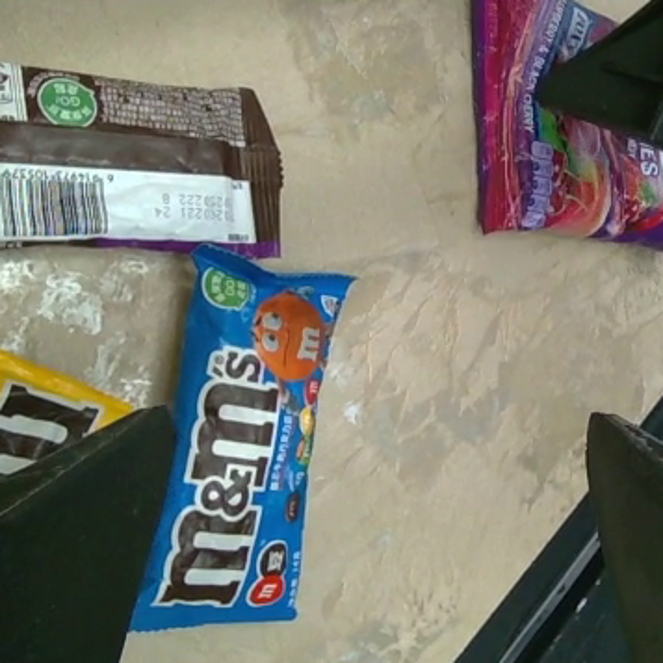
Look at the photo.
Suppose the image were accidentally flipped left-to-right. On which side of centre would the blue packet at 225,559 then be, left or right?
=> Right.
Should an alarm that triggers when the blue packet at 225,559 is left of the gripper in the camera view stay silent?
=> No.
